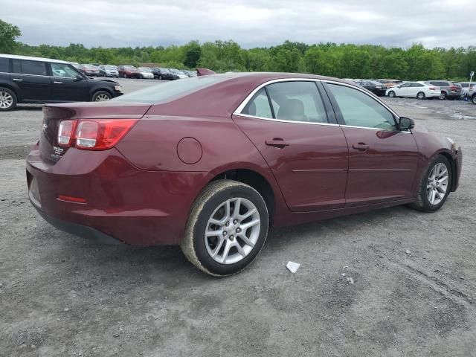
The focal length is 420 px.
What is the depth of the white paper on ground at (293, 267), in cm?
340.8
